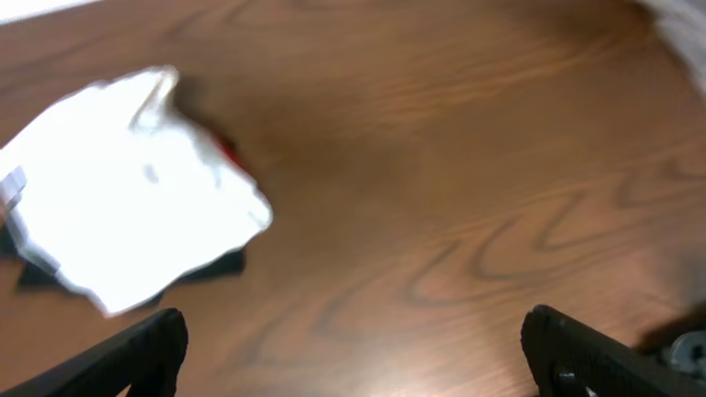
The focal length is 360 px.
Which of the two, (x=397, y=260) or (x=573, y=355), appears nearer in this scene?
(x=573, y=355)

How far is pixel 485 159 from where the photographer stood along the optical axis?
0.502 m

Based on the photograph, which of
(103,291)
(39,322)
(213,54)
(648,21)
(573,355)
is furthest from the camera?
(648,21)

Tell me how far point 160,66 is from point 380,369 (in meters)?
0.515

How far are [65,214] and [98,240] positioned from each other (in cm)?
3.4

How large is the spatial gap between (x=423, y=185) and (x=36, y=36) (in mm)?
607

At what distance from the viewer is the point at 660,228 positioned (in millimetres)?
485

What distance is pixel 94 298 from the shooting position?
16.96 inches

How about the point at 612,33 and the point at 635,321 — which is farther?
the point at 612,33

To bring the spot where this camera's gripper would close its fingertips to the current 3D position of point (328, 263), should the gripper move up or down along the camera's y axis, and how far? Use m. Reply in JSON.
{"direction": "down", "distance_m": 0.047}

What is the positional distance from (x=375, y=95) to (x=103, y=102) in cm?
33.1

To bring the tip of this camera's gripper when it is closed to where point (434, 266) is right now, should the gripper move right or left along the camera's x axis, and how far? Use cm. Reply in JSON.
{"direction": "right", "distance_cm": 10.1}

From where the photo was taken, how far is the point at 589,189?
49.6 centimetres

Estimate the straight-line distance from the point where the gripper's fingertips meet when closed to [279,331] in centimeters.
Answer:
37.0

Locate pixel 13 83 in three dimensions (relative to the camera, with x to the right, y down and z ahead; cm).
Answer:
(-48.5, -16.4, 50.4)

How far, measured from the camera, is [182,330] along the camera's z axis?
94mm

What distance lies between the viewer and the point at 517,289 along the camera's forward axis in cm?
45.6

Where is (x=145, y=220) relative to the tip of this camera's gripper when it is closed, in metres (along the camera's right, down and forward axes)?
(-0.196, -0.014, 0.237)

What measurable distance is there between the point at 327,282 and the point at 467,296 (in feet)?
0.582

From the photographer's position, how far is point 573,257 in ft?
1.541

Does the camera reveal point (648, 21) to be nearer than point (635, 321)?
No

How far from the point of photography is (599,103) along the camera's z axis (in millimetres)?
533

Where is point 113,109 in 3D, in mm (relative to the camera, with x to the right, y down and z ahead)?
(-237, -87, 346)

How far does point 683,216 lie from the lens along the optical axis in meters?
0.491

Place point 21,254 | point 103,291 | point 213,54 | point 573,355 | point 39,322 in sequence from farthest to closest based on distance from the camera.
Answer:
point 213,54 > point 39,322 > point 21,254 > point 103,291 > point 573,355

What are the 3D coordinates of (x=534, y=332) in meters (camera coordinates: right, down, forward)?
(0.046, 0.034, 0.091)

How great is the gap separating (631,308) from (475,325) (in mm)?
206
